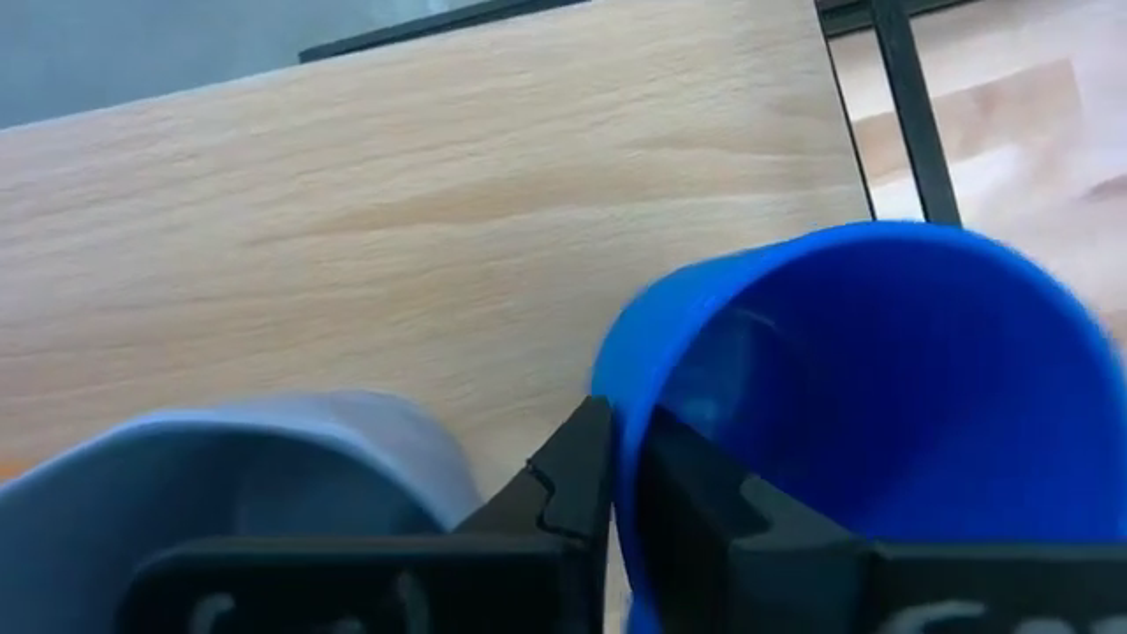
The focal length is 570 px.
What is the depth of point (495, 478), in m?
0.18
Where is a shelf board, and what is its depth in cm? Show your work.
Pixel: (439, 194)
Edges: (371, 53), (453, 434)
Span in pixels = sqrt((453 - 371)^2 + (434 - 53)^2) = 390 px
Actual span: about 12.2 cm
Distance = focal length * actual span / span in pixels = 570 * 12.2 / 390 = 17.8 cm
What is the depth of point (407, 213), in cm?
17.8
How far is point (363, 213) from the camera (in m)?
0.18
